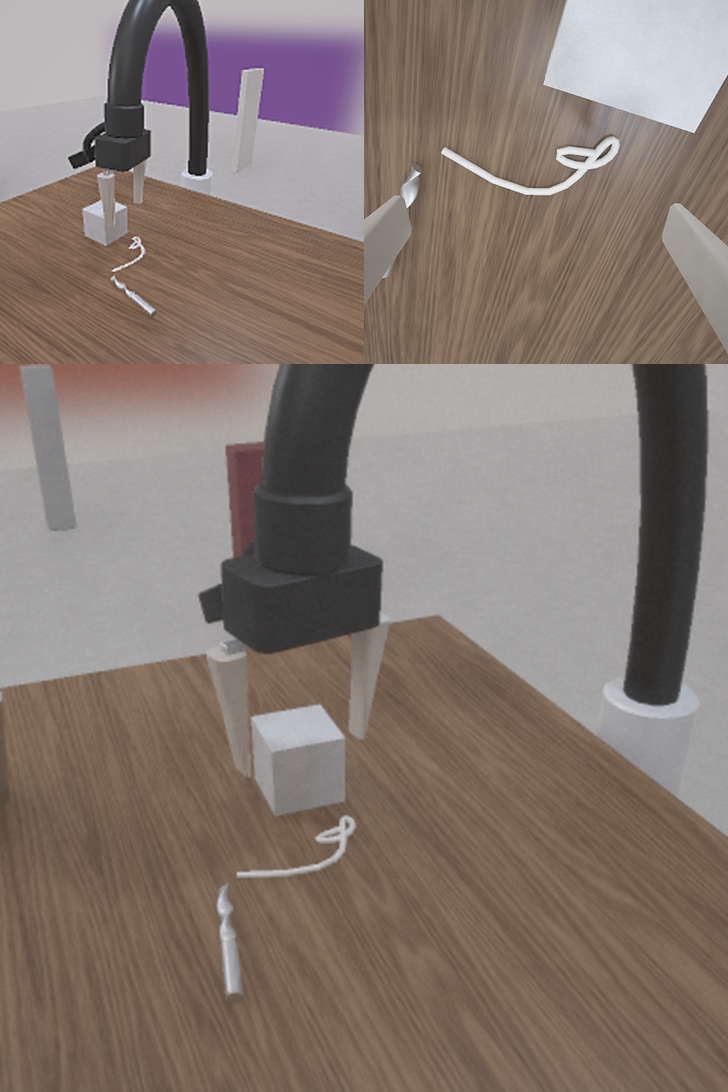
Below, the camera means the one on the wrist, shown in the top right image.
Measure the sideways offset of the cube from the jaws.
Answer:
3.9 cm right
how far till the fingertips are even with the cube
Answer:
2.0 cm
Is the cube higher or lower than the gripper's aim point in the wrist camera, and by what distance?
Answer:
5.4 cm up
